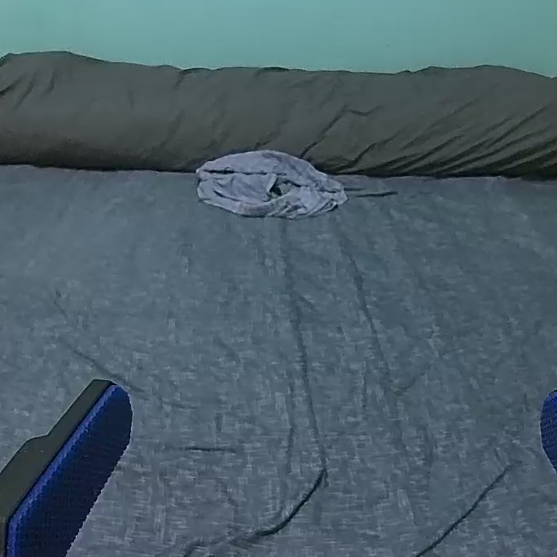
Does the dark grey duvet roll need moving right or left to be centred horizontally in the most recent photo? right
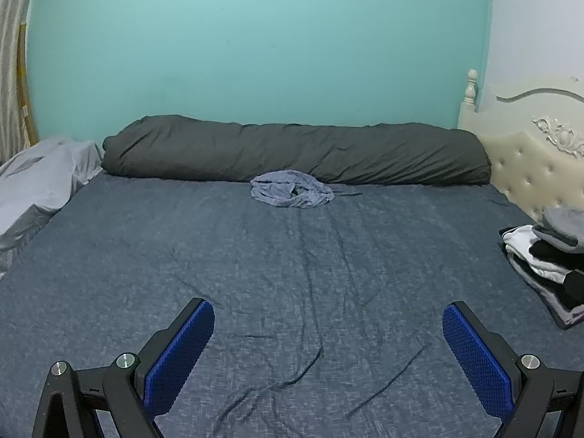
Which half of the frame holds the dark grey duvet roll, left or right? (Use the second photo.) left
